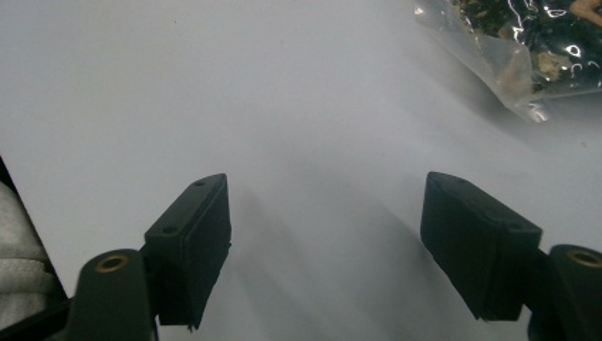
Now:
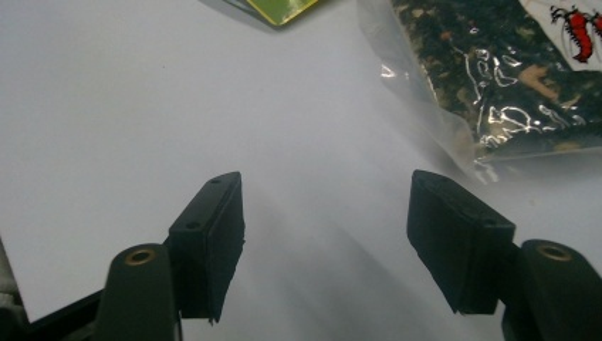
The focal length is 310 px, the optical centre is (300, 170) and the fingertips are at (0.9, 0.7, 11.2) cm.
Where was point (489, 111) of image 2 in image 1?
[537, 46]
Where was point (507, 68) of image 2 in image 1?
[556, 0]
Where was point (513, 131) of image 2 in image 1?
[565, 66]
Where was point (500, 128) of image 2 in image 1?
[551, 64]
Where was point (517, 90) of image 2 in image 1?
[568, 22]
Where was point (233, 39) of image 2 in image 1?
out of view
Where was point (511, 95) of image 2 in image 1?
[562, 28]
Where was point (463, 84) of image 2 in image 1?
[506, 20]
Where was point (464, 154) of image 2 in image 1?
[511, 91]
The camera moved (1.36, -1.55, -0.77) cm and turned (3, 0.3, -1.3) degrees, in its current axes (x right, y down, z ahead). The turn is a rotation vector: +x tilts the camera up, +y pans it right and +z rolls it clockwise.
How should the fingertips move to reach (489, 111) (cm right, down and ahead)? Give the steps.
Same point in image 1: (537, 46)
Lens distortion: small
Corrected for the turn = (537, 46) rotated by (-3, -0.3, 1.3) degrees = (533, 70)
Disparity in x = 533 - 489 = 44 px
Pixels from centre = 533 - 300 = 233 px
Depth = (focal length * move right - pixels from centre * move ahead) / disparity = (310 * 1.36 - 233 * (-0.77)) / 44 = (421.6 - (-179.41)) / 44 = 601.01 / 44 = 13.7 cm
Right of the camera = (x - centre x) * depth / focal length = (489 - 300) * 13.7 / 310 = 8.4 cm
Down from the camera = (y - centre y) * depth / focal length = (111 - 170) * 13.7 / 310 = -2.6 cm
From the fingertips = (right, down, depth) - fingertips = (8.4, -2.6, 13.7) - (0.9, 0.7, 11.2) = (7.5, -3.3, 2.5) cm
Between the fingers? no
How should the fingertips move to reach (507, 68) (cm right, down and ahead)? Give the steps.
Same point in image 1: (556, 0)
Lens distortion: small
Corrected for the turn = (556, 0) rotated by (-3, -0.3, 1.3) degrees = (550, 27)
Disparity in x = 550 - 507 = 43 px
Pixels from centre = 550 - 300 = 250 px
Depth = (focal length * move right - pixels from centre * move ahead) / disparity = (310 * 1.36 - 250 * (-0.77)) / 43 = (421.6 - (-192.5)) / 43 = 614.1 / 43 = 14.3 cm
Right of the camera ~ 9.7 cm
Down from the camera ~ -4.7 cm
From the fingertips = (right, down, depth) - fingertips = (9.7, -4.7, 14.3) - (0.9, 0.7, 11.2) = (8.8, -5.4, 3.1) cm
Between the fingers? no
